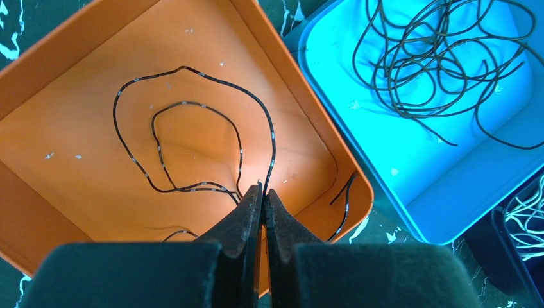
the surface at column 125, row 228 z-depth = 21 centimetres.
the surface at column 462, row 165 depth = 25 centimetres.
camera depth of the surface at column 66, row 37 = 13 centimetres.
measured depth of the surface at column 446, row 54 = 22 centimetres.
direct distance the surface at column 446, row 54–the surface at column 125, row 228 = 29 centimetres.
camera depth of the surface at column 170, row 138 = 20 centimetres.
distance camera to the surface at column 166, row 15 = 18 centimetres.
the surface at column 170, row 138 / the surface at column 128, row 88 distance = 4 centimetres.
